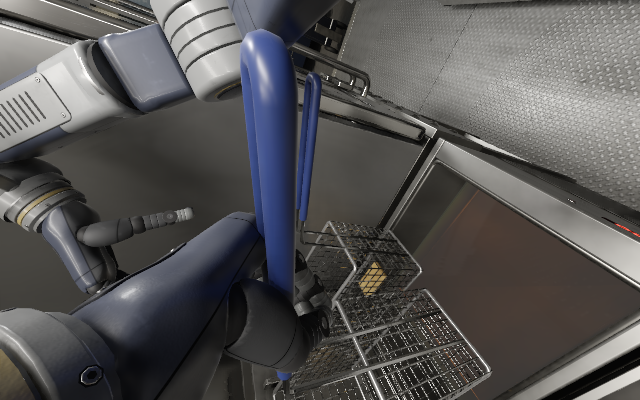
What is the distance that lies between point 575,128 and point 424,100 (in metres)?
0.925

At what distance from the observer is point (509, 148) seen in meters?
1.280

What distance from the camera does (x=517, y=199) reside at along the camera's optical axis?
1.397ft

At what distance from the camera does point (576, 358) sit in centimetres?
34.6

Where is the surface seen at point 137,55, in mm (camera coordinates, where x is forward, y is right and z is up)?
(213, -164, 130)

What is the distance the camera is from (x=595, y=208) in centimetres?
45.9

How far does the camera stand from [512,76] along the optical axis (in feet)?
4.261

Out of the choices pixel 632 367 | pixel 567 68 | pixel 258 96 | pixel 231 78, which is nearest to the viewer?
pixel 258 96

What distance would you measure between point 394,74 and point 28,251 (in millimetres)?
2389

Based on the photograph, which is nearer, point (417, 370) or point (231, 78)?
point (231, 78)

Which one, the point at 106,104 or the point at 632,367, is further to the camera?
the point at 632,367

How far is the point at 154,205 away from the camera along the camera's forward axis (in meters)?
0.450

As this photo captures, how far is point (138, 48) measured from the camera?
0.212 metres

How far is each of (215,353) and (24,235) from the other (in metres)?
0.573

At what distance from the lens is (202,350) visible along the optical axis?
67 millimetres

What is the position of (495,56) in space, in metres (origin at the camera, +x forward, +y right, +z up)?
(1.384, 1.025, 0.838)

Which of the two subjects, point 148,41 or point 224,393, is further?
point 224,393

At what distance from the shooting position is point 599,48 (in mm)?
1020

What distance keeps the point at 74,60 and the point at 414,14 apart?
97.61 inches

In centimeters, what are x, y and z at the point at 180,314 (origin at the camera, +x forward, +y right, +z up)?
(6.8, -4.0, -3.3)

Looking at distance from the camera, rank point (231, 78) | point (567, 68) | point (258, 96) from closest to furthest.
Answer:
point (258, 96)
point (231, 78)
point (567, 68)

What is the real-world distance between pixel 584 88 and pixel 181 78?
5.203 feet

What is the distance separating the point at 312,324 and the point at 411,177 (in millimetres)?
594
